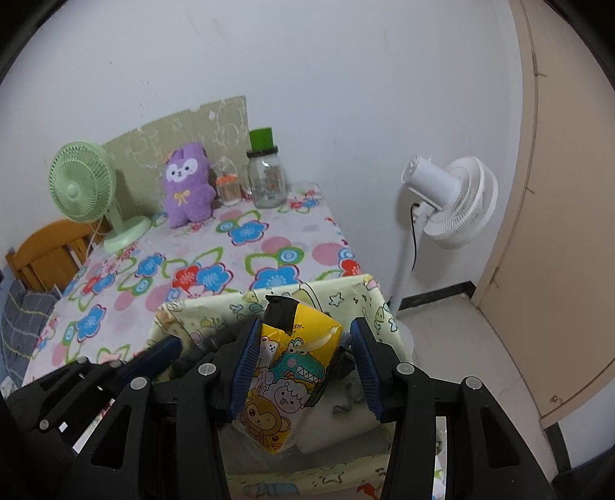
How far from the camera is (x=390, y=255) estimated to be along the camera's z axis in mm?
884

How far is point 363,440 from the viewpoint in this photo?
0.150 meters

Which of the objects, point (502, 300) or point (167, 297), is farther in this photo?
point (502, 300)

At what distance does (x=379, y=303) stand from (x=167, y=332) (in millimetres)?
182

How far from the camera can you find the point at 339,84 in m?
0.499

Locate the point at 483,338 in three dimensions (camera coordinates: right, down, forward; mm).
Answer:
(936, 392, 938)

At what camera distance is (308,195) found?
1.925ft

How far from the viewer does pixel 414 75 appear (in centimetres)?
48.1

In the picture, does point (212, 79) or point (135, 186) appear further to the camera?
point (135, 186)

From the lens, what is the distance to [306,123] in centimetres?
56.2

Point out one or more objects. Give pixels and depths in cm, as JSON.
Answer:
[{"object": "yellow packet", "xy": [286, 381], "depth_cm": 9.7}]

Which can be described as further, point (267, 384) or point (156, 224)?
point (156, 224)

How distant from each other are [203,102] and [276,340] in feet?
2.117

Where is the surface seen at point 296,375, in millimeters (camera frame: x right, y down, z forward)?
(-4, 49, 97)

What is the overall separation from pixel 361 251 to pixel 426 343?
23.42 inches

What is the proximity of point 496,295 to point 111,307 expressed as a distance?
4.846 feet

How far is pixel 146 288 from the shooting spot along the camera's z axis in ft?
1.183

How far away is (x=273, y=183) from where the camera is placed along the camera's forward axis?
51.0 cm
